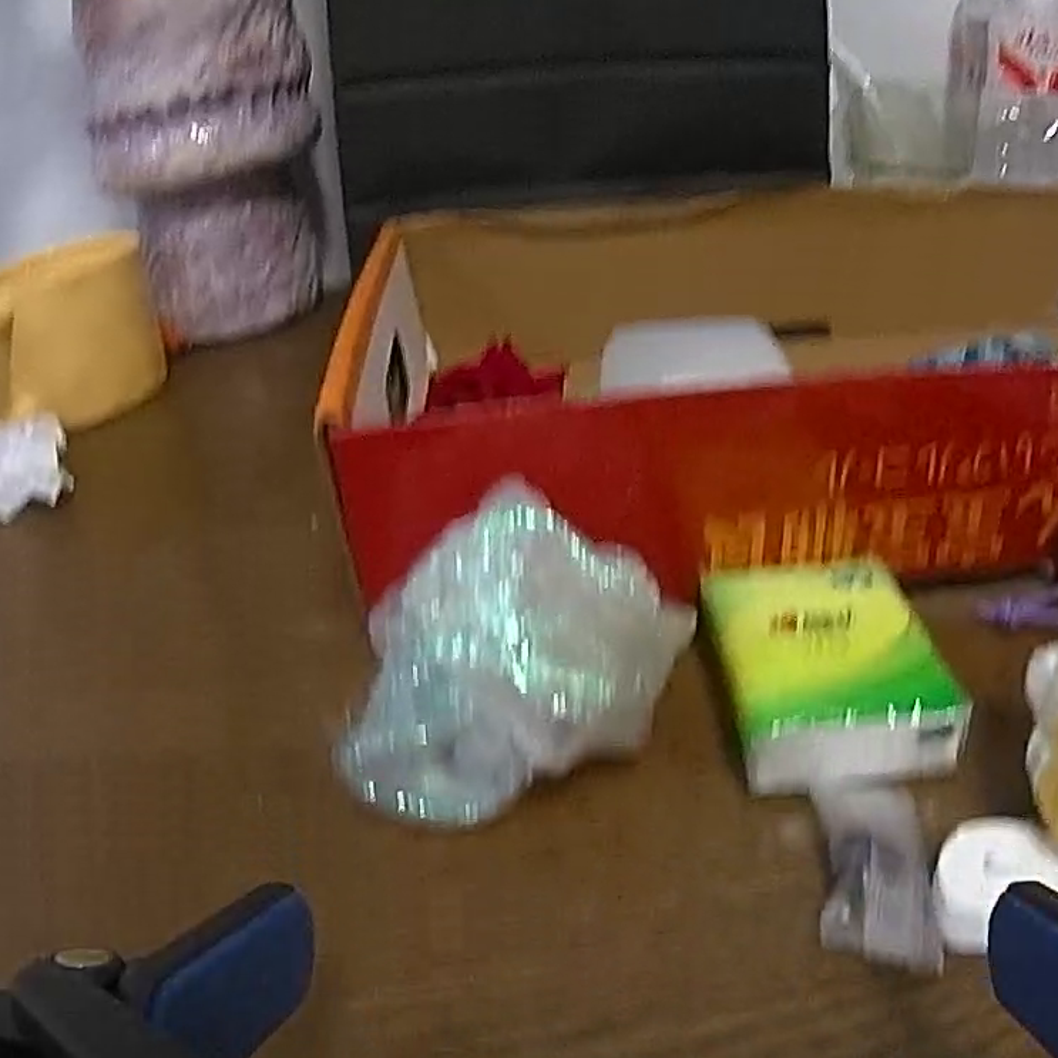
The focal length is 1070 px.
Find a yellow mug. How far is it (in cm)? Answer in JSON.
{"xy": [60, 333], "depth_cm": 43.3}
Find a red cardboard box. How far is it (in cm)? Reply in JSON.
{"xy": [800, 489], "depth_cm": 26.5}
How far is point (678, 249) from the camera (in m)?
0.449
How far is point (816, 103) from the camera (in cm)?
50.2
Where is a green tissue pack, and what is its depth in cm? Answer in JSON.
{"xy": [830, 674], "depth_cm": 23.7}
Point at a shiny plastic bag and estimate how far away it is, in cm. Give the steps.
Pixel: (503, 674)
Edge pixels: (412, 822), (596, 543)
Span in pixels = sqrt((596 - 412)^2 + (822 - 543)^2) = 334 px
Physical span: about 7.0 cm
Distance = focal length * physical span / span in pixels = 1070 * 7.0 / 334 = 22.4 cm
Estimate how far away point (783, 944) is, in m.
0.200
